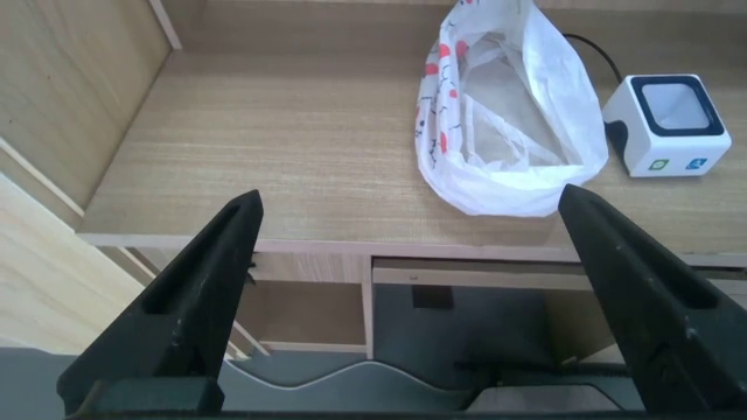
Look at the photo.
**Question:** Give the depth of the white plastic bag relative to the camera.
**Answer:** Around 505mm.

